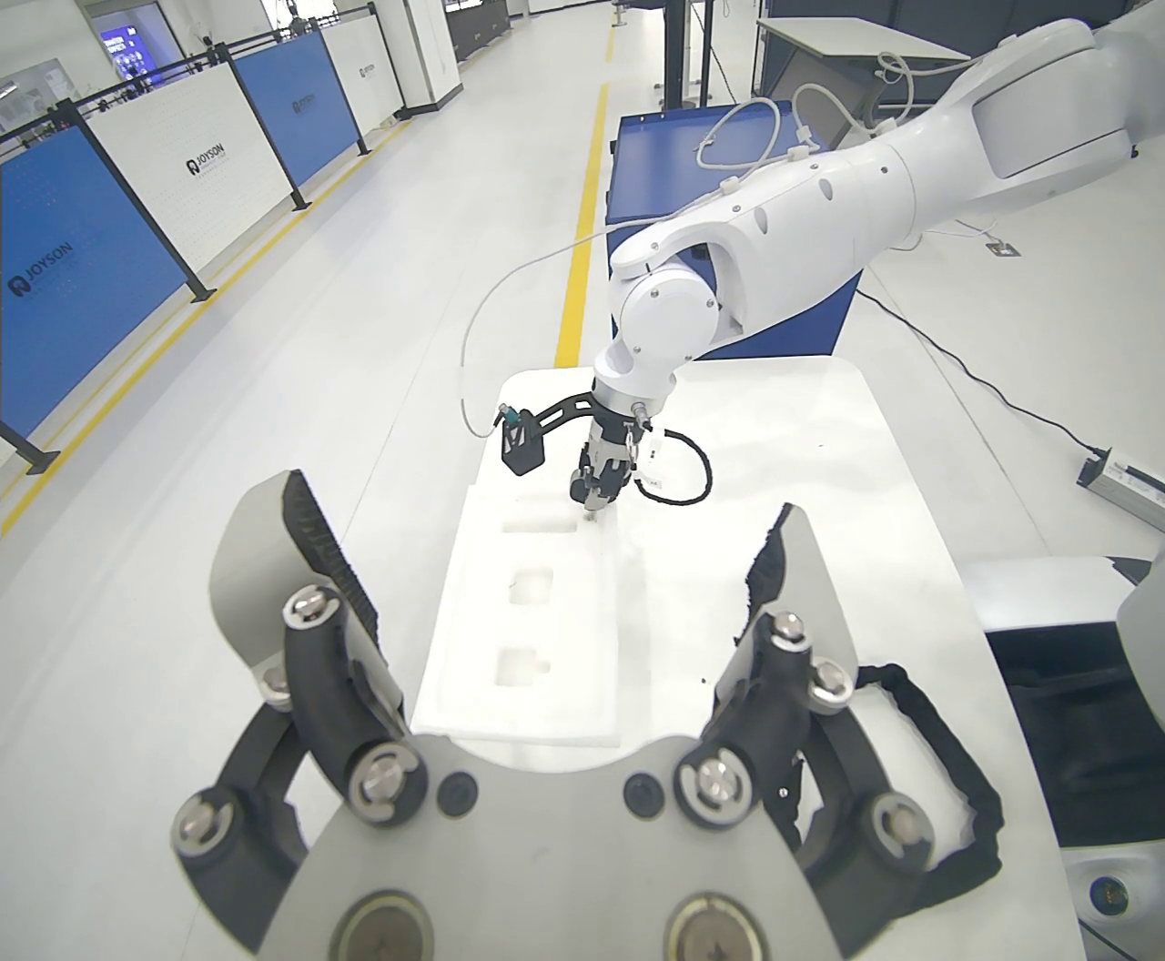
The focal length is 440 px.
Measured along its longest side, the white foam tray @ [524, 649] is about 29.8 centimeters.
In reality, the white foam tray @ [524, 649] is 20.1 centimeters wide.
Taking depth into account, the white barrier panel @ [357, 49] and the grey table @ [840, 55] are 486.2 centimeters apart.
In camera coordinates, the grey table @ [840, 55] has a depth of 158.4 centimeters.
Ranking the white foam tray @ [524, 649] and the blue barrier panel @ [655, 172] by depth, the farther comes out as the blue barrier panel.
